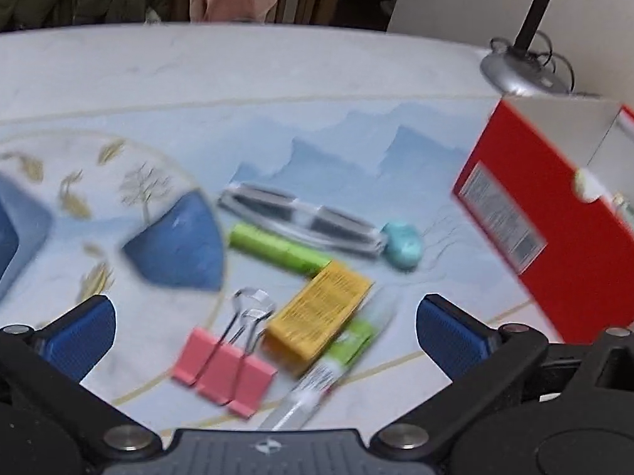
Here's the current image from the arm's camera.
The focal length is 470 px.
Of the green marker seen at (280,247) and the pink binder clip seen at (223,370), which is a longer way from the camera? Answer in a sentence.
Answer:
That would be the green marker.
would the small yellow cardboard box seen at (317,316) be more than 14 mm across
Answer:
yes
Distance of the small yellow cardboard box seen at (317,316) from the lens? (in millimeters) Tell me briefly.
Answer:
Roughly 261 mm.
